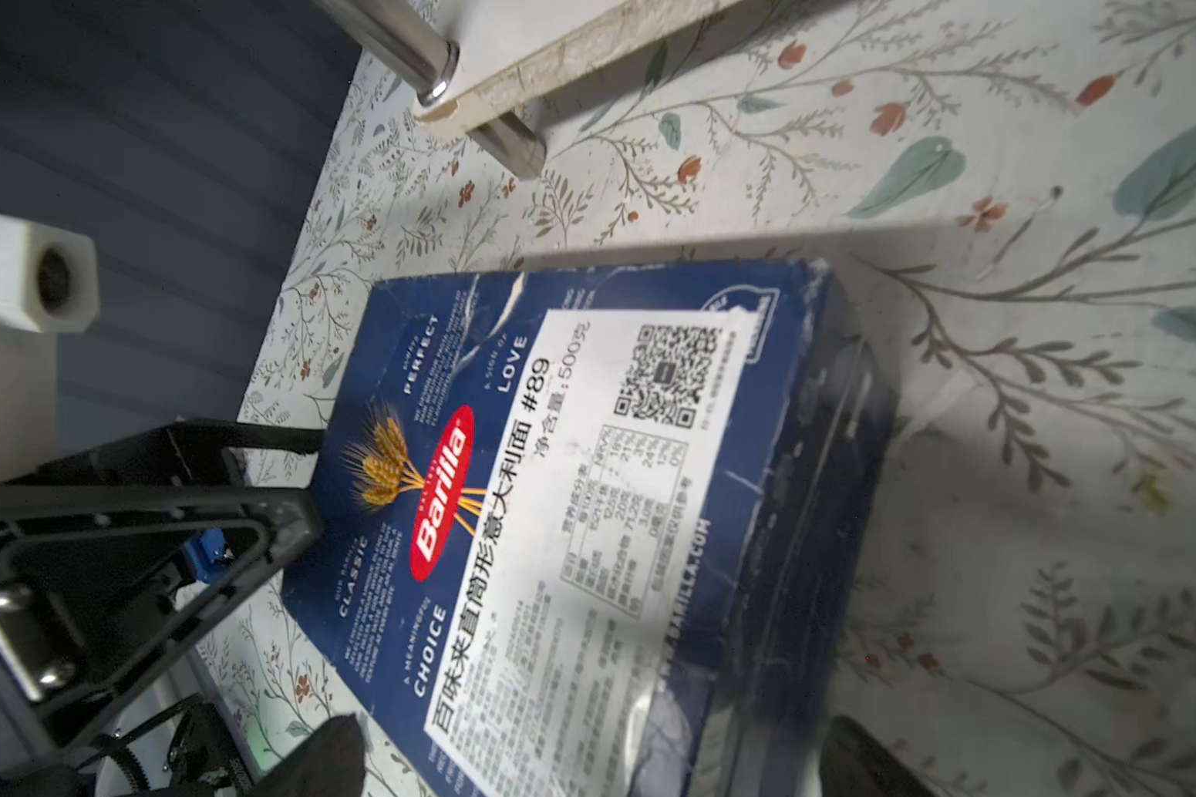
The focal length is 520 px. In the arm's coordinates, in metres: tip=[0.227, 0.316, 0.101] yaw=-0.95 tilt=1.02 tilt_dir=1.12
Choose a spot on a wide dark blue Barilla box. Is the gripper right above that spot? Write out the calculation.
Wide dark blue Barilla box: pixel (599, 470)
Where the gripper would land: (626, 739)
Offset right in the picture ~ -0.003 m
Offset up in the picture ~ 0.054 m
Picture right, in the arm's axes = (cos(yaw), sin(yaw)) = (cos(-0.95), sin(-0.95)) = (0.582, -0.813)
Picture up, in the arm's axes = (-sin(yaw), cos(yaw)) = (0.813, 0.582)
Move = offset right * picture right + offset up * picture up = -0.003 * (0.582, -0.813) + 0.054 * (0.813, 0.582) = (0.042, 0.034) m
Goal = tip + move = (0.227, 0.316) + (0.042, 0.034) = (0.269, 0.350) m
Distance to move = sqrt(0.042**2 + 0.034**2) = 0.054 m
Lined up (within 0.02 m)? 0.054 >= 0.02, so no
